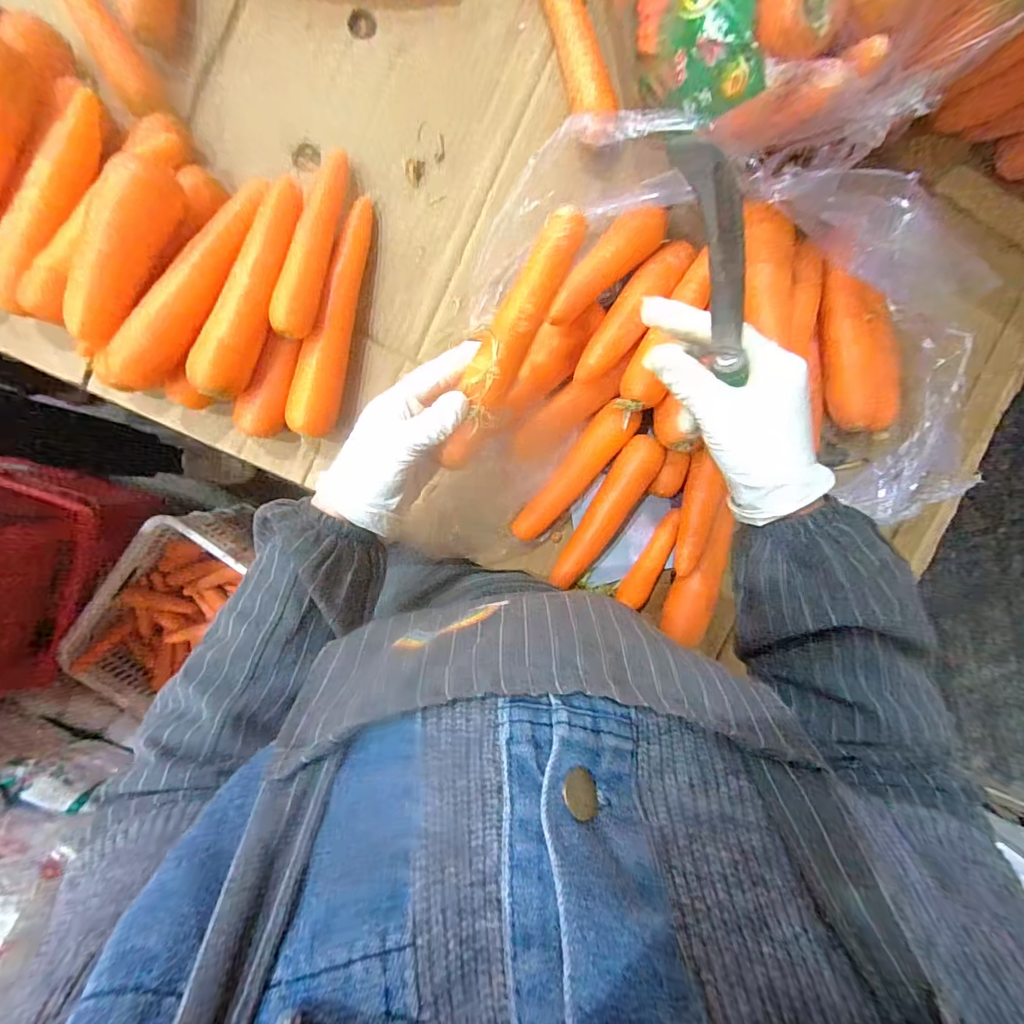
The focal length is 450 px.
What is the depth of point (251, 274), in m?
0.330
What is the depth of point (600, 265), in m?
0.349
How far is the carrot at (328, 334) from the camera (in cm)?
38.9
